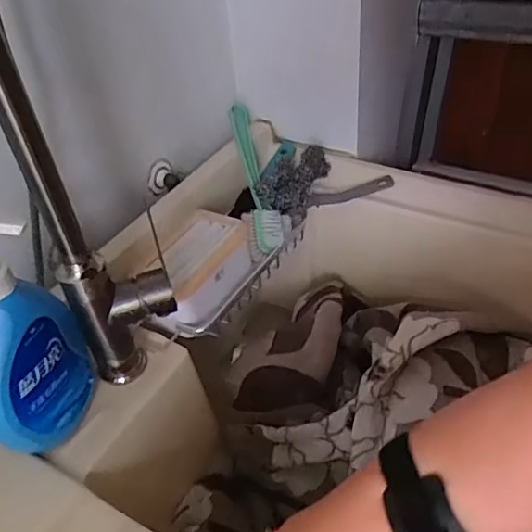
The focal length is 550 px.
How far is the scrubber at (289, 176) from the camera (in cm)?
67.1
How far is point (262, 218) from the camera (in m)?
0.66
